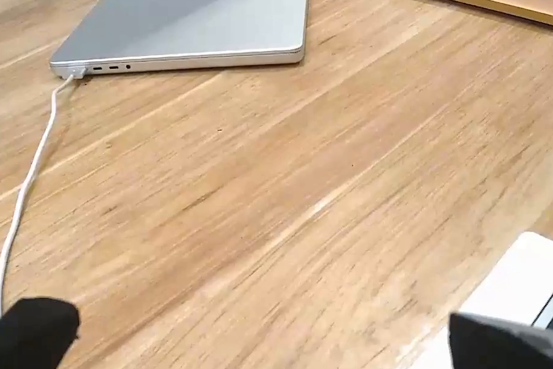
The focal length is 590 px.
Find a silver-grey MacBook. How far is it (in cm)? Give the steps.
Position in the image: (224, 6)
Edges: (88, 13), (306, 0)
Span in the image = √((306 - 88)² + (13 - 0)²) = 218 px
Real span ≈ 21.9 cm
Depth = focal length × real span / span in the image = 590 × 21.9 / 218 = 59.3 cm
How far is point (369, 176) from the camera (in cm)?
35.6
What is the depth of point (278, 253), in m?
0.311
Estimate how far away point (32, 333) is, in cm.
9.5
